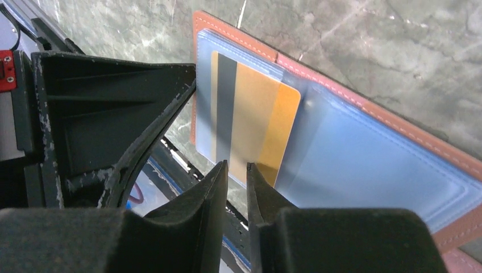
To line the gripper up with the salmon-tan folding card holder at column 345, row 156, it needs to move 5.2 cm right.
